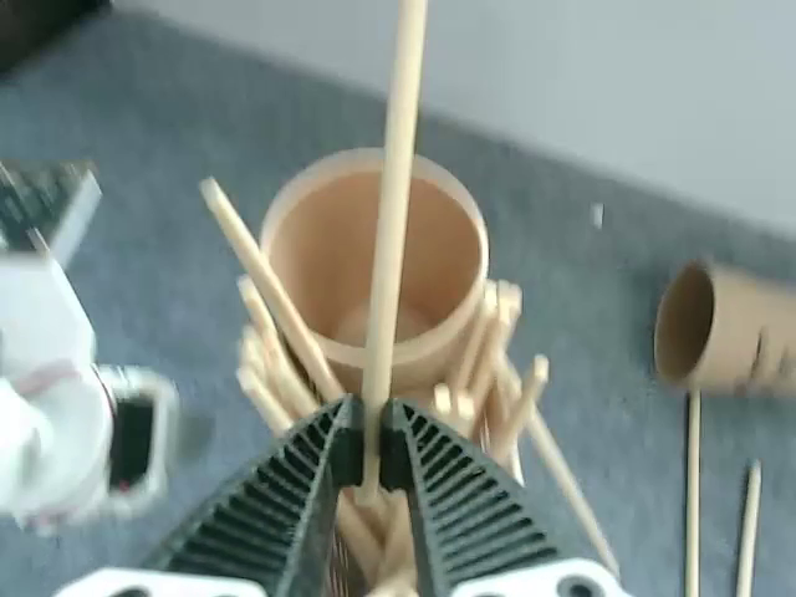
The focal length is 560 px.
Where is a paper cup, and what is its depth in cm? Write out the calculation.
Position in the image: (725, 328)
Edge pixels: (723, 391), (729, 269)
Span in the image = √((729 − 723)² + (391 − 269)²) = 122 px
Physical span ≈ 7.2 cm
Depth = focal length × physical span ÷ span in the image = 560 × 7.2 ÷ 122 = 33.0 cm
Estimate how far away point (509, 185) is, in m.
0.463
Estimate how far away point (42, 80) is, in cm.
58.8
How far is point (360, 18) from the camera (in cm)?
49.9
